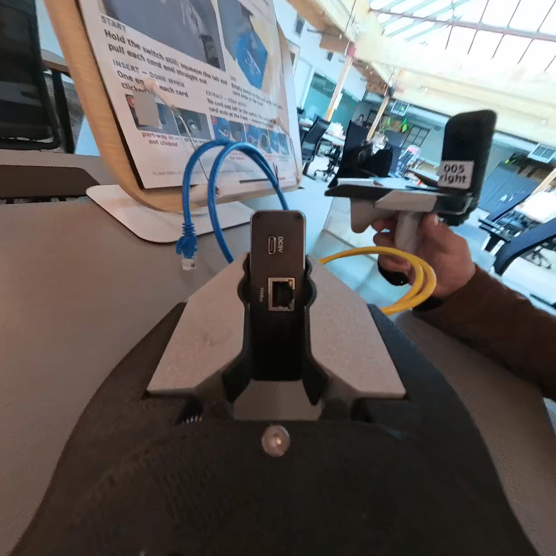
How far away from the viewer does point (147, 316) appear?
0.671 ft

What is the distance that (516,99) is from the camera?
15.856ft

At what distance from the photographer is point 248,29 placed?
0.939 ft

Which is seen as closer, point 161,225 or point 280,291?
point 280,291

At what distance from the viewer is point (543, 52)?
14.332ft

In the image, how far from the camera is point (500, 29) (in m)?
4.24

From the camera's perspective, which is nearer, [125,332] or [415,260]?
[125,332]

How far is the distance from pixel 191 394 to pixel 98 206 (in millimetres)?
354

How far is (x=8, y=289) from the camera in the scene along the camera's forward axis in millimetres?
184

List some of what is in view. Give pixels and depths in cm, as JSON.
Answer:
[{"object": "black ethernet switch", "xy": [278, 270], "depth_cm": 11.2}, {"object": "grey desk", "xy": [75, 285], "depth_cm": 20.5}]

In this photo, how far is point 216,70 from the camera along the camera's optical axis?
24.4 centimetres

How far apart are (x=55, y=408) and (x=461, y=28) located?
804.3cm

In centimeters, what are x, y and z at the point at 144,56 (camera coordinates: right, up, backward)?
(-10.5, 17.4, -18.3)

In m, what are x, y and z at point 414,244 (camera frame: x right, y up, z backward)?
(0.164, 0.040, -0.282)

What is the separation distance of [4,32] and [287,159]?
1.56 m

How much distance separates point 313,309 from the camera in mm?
90

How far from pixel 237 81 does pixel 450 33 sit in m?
7.77

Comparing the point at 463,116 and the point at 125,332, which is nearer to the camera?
the point at 125,332
